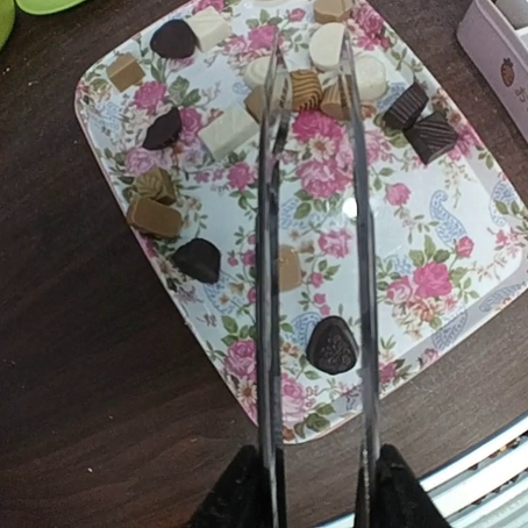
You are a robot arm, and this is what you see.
Suppose a detector swapped the horizontal pixel positions of the ribbed tan chocolate near x=307, y=86 and the white chocolate near x=212, y=28, with x growing rightward. Would the x-value it gives the ribbed tan chocolate near x=307, y=86 be too small or too large?

Too small

If the ribbed tan chocolate near x=307, y=86 were nudged slightly to the left from the camera's view, would the ribbed tan chocolate near x=307, y=86 and the white chocolate near x=212, y=28 end up closer together or further apart?

Closer together

If this photo were printed and then turned round through a half circle, which side would the floral tray near x=459, y=243 be on, left or right?

Left

Imagine wiping the image blank with a sideways stroke beginning at the left border. Does the floral tray near x=459, y=243 vanish ahead of the centre point?

No

